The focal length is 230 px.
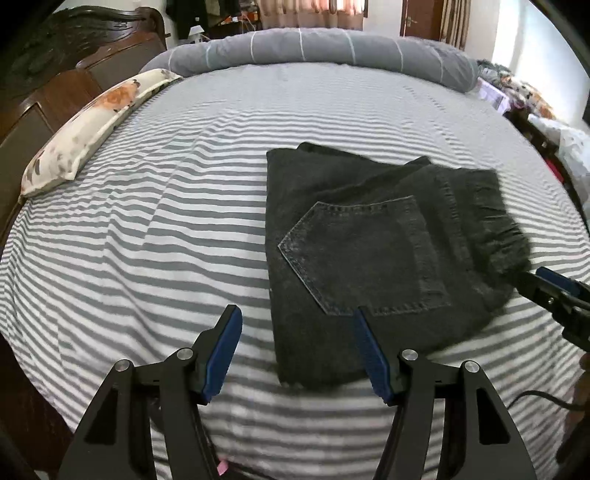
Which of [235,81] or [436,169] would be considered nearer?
[436,169]

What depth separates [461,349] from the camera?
0.15 metres

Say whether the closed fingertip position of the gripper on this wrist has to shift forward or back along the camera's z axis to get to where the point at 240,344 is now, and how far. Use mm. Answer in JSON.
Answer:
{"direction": "forward", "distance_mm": 25}

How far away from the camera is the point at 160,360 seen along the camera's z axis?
14.1 centimetres

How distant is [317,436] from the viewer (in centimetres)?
12.0

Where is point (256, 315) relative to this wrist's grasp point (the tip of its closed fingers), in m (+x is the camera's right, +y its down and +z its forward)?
(-0.031, 0.017, 0.038)

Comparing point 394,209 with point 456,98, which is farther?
point 456,98

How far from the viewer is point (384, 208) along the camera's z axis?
204mm

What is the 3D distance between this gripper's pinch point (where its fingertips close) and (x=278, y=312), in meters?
0.03

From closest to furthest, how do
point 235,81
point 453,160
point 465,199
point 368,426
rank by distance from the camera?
1. point 368,426
2. point 465,199
3. point 453,160
4. point 235,81

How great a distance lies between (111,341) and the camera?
0.14 m

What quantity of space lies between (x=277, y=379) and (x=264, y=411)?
0.03 m

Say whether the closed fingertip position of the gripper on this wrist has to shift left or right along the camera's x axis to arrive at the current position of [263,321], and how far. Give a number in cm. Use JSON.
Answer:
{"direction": "left", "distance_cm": 2.5}

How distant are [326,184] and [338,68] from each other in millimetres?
673

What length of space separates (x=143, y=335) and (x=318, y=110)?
0.42 m

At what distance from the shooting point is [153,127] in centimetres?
37.3

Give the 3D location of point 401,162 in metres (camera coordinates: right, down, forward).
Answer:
(0.145, -0.120, 0.274)

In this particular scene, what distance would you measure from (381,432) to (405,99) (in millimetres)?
633

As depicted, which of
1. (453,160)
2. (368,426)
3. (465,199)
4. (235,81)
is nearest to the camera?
(368,426)

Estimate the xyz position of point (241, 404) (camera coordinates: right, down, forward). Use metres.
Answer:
(-0.039, 0.112, 0.133)

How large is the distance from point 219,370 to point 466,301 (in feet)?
0.64

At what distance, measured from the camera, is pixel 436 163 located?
278 mm

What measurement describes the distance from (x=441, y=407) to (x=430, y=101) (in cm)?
68.4

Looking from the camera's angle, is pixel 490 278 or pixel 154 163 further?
pixel 154 163

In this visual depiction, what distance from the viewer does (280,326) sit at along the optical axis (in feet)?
0.49

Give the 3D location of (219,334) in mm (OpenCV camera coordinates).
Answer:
(-32, 35, 86)

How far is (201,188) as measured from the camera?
249 mm
